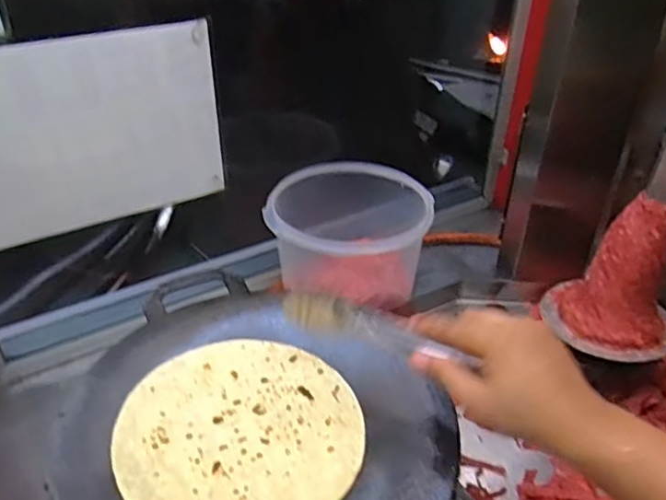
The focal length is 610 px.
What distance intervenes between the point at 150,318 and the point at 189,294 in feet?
0.153

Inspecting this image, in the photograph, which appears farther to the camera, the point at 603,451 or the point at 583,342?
the point at 583,342

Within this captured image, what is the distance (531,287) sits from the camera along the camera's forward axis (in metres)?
0.878

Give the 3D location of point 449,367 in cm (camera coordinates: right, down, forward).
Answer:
(9.0, 9.1, 46.1)

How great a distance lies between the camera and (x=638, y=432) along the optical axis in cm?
40.8

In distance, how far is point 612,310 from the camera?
0.611m

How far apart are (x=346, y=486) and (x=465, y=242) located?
25.11 inches

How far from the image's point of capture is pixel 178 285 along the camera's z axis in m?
0.648

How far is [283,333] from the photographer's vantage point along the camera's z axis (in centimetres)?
61.4

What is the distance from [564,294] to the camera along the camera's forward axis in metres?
0.671

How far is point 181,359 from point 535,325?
0.333 meters

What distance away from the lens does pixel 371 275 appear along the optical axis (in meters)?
0.848

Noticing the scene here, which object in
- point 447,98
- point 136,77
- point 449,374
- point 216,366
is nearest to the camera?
point 449,374

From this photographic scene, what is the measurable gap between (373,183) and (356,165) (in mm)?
35

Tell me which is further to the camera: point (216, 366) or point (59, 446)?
point (216, 366)

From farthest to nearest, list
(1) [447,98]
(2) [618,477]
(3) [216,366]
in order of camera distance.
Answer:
(1) [447,98] → (3) [216,366] → (2) [618,477]

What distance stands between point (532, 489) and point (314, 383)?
24.7 cm

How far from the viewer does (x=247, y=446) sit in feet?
1.681

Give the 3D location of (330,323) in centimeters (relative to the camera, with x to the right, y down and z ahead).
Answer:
(-0.2, 6.3, 51.6)

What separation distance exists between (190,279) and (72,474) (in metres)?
0.237

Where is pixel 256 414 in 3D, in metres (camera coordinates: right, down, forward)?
(-0.069, 0.148, 0.539)

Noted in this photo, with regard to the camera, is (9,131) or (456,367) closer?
(456,367)

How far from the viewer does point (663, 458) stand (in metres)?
0.389
